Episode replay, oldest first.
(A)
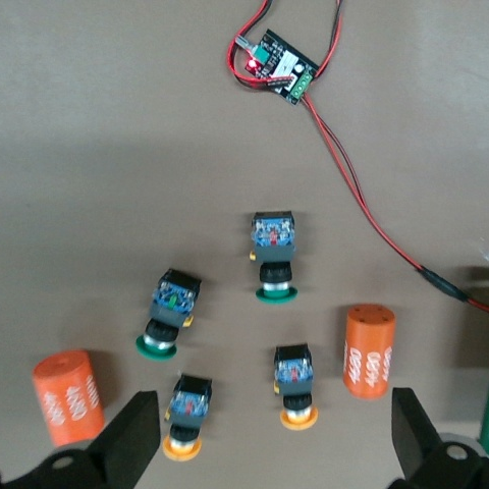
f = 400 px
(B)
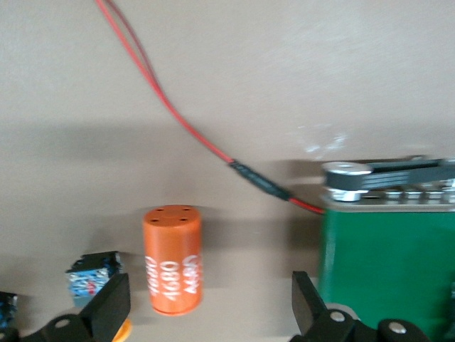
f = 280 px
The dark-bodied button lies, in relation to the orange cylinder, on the right side of it in the image.
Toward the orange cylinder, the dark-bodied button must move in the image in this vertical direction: down.
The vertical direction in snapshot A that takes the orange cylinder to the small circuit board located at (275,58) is up.
